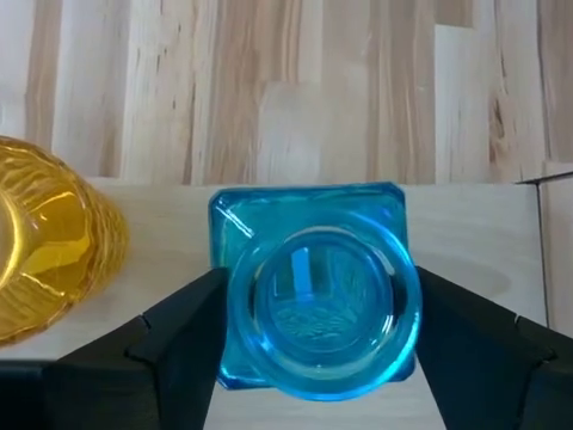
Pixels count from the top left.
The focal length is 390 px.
- From this vantage point, how far off is point x=303, y=148? Tell me briefly.
- In this image, the depth of point x=303, y=148 is roughly 275 mm.
- what depth is point x=300, y=252 at
Tell me briefly.
- The range from the camera to point x=300, y=252 is 89 mm.
- What's the distance from my viewpoint to point x=414, y=57? Tell me briefly.
- Point x=414, y=57 appears at a camera distance of 294 mm.
- point x=484, y=270 or point x=283, y=366 nearer to camera
Tell me briefly.
- For point x=484, y=270 versus point x=283, y=366, closer to the camera is point x=283, y=366.
